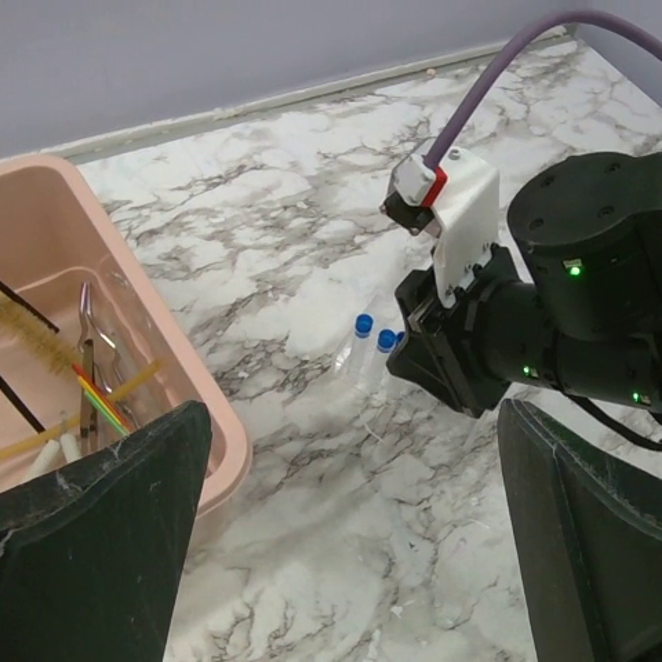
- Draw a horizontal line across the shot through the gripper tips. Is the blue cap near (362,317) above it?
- Yes
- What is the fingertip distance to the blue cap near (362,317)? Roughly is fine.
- Roughly 30 centimetres
